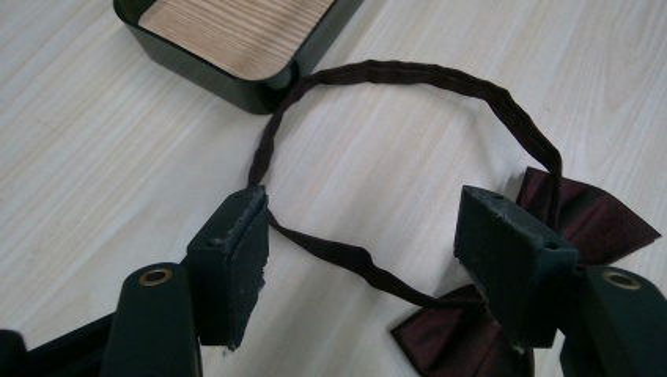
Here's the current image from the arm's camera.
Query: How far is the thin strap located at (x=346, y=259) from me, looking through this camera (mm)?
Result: 158 mm.
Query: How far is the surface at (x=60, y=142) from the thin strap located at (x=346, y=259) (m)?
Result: 0.159 m
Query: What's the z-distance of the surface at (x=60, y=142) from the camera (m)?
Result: The surface at (x=60, y=142) sits about 0.175 m away.
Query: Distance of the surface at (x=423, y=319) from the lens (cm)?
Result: Roughly 14.8 cm.
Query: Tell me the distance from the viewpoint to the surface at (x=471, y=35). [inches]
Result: 8.2 in or so.
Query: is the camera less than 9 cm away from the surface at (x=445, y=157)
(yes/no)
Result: No
